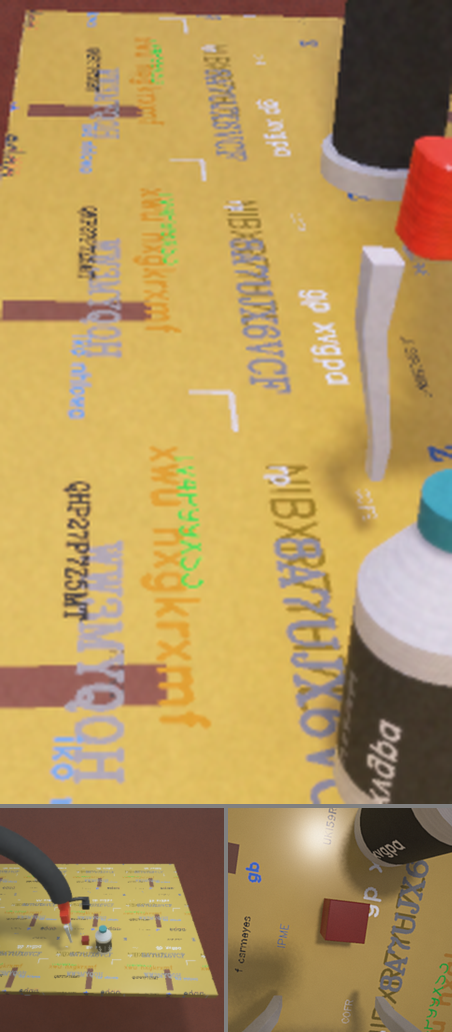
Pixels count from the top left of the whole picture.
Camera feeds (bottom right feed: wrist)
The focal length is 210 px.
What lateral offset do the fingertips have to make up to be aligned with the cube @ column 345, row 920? right 0.012 m
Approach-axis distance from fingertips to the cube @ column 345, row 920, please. about 0.010 m
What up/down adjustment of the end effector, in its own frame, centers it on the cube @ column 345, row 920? up 0.057 m
